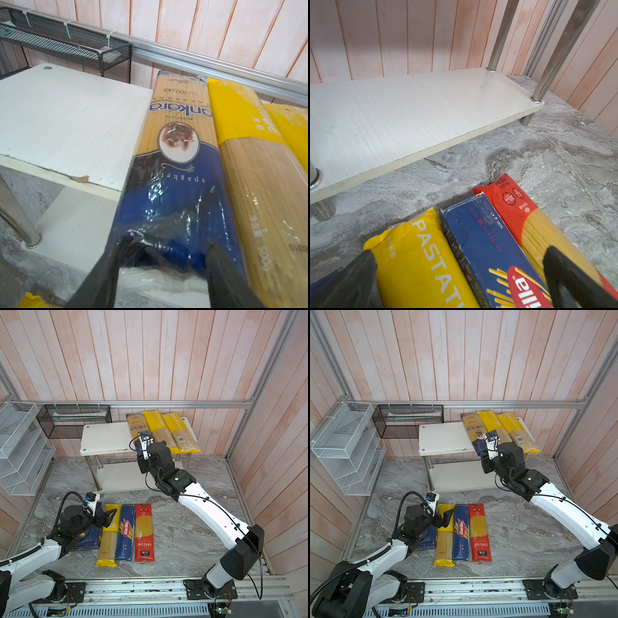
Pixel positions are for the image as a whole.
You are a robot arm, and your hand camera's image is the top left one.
### how far ahead along the gripper direction is the navy bag at column 172, row 172
About 5 centimeters along the axis.

### left or right for the navy bag at column 172, row 172
For the navy bag at column 172, row 172, it's right.

### Tell me whether the hand should shift up or down, as the wrist camera sees it, to point at the navy bag at column 172, row 172.
Up in the wrist-cam view.

